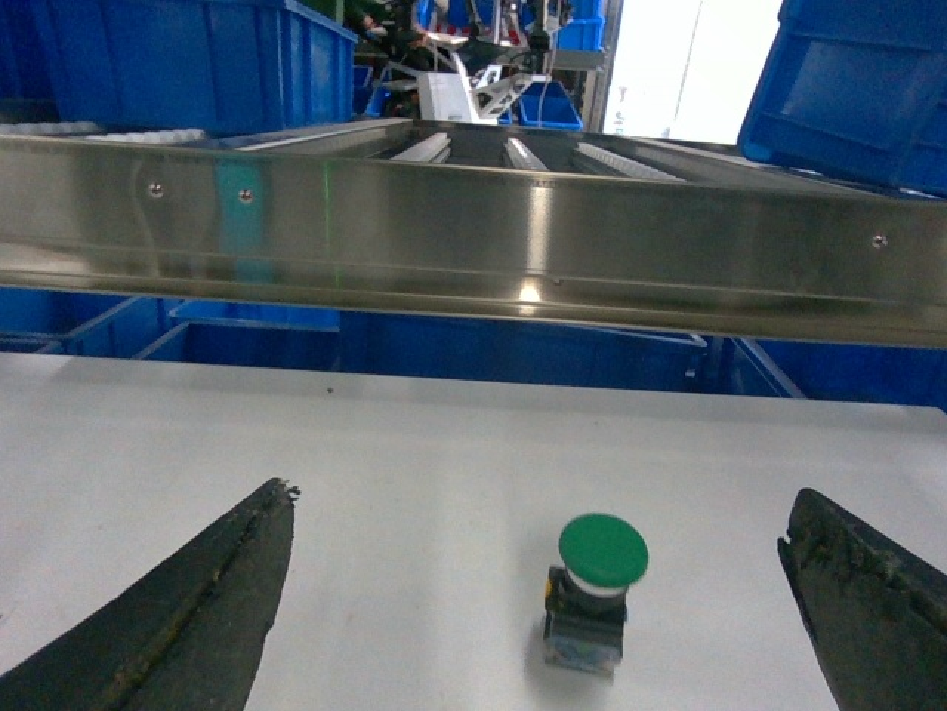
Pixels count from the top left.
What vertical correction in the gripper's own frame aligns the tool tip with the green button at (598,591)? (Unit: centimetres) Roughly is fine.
14 cm down
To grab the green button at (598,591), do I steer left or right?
right
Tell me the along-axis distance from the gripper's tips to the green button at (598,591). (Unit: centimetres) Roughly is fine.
approximately 9 cm
